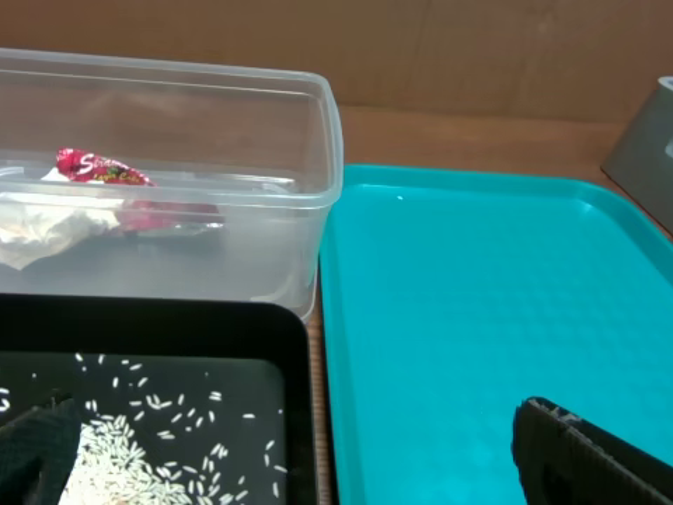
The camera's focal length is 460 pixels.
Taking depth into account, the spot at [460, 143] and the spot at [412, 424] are 38.4 centimetres apart.
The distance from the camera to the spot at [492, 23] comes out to 55.2 centimetres.
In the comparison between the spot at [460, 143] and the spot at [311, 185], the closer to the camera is the spot at [311, 185].
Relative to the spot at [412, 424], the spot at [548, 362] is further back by 4.9 centimetres.
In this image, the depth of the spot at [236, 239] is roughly 25.2 centimetres.
